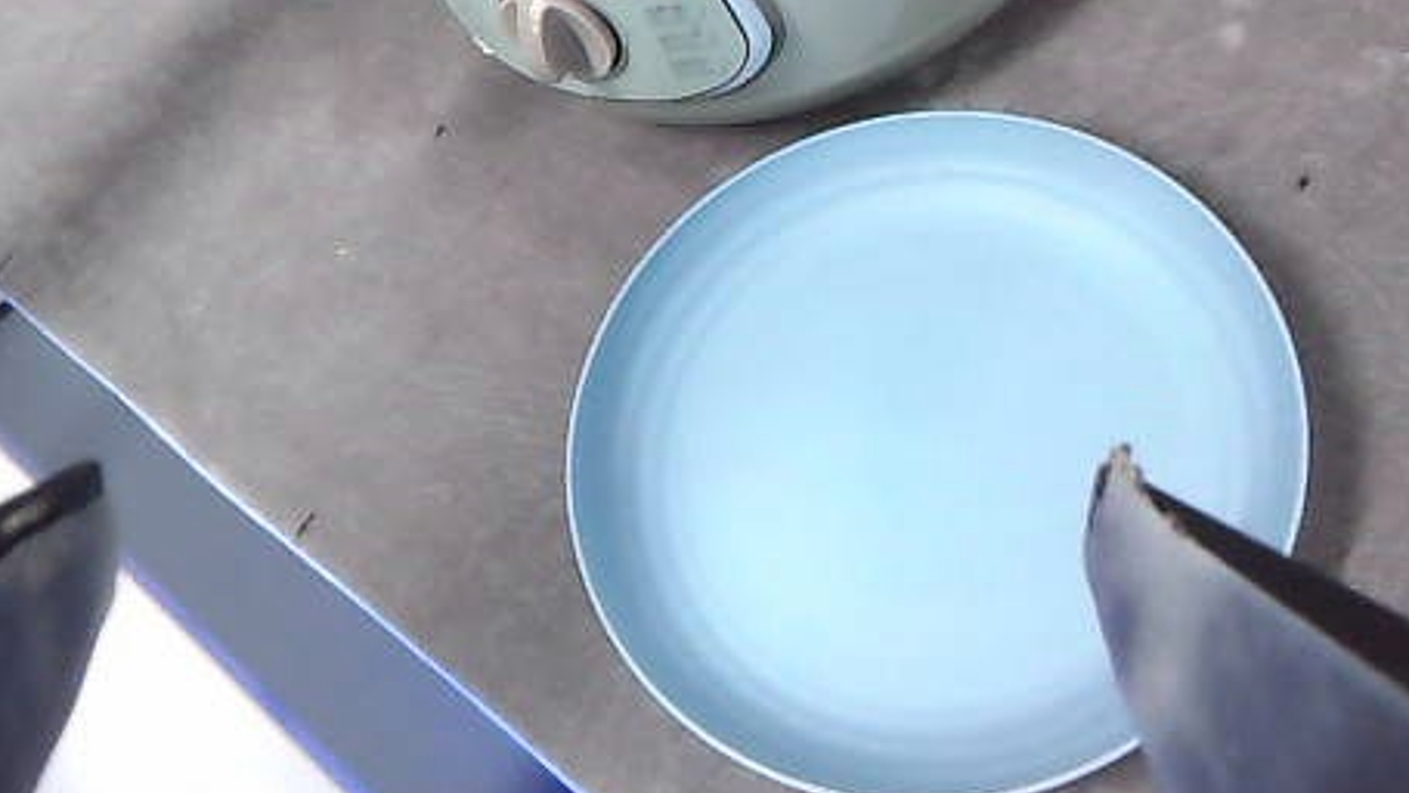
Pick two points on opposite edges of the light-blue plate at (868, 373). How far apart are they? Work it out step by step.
Actual span ≈ 19.9 cm
Edge pixels: (705, 735), (1150, 167)
Span in pixels = sqrt((1150 - 705)^2 + (735 - 167)^2) = 722 px
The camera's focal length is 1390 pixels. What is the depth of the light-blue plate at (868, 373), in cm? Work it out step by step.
Depth = focal length * actual span / span in pixels = 1390 * 19.9 / 722 = 38.3 cm
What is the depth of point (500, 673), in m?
0.420
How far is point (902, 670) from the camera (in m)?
0.372
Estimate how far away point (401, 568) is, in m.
0.452
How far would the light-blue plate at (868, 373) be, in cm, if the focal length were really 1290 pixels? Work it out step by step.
Depth = focal length * actual span / span in pixels = 1290 * 19.9 / 722 = 35.6 cm
